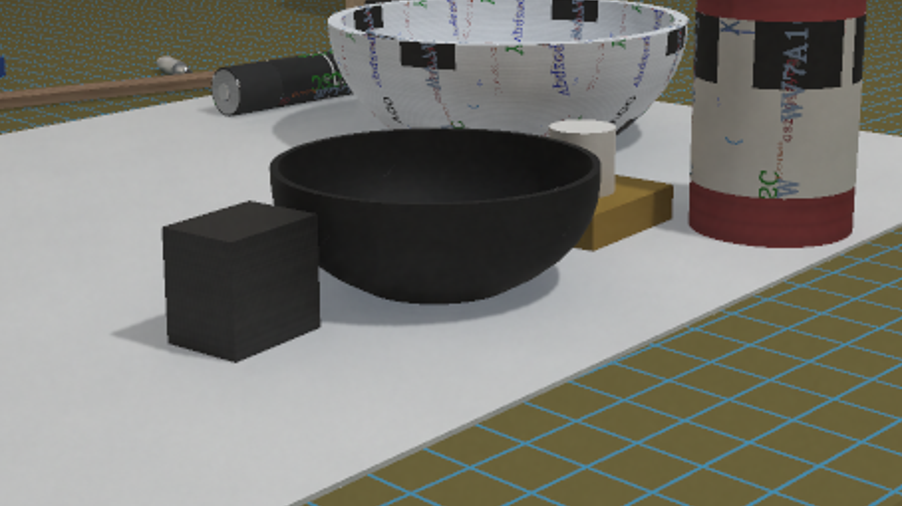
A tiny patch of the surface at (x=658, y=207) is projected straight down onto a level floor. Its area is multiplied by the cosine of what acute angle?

90 deg

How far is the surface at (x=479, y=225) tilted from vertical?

5 deg

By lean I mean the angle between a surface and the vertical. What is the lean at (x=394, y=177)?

22 deg

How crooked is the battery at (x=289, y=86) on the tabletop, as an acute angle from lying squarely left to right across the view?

45 deg

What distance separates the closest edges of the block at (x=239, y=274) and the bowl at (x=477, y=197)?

0.4 cm

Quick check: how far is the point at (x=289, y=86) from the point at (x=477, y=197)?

21.7 cm

